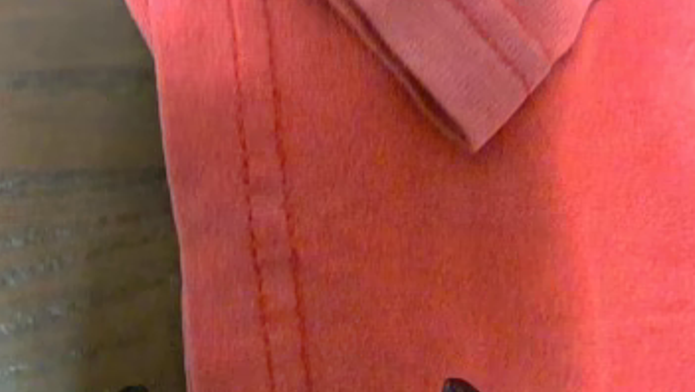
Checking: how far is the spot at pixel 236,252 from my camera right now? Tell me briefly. 9.7 cm, roughly.
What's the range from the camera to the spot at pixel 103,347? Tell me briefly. About 10.1 cm.
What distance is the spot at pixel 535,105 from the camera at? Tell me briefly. It's 10.5 cm away.
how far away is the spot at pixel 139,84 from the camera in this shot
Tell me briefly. Around 10.4 cm.
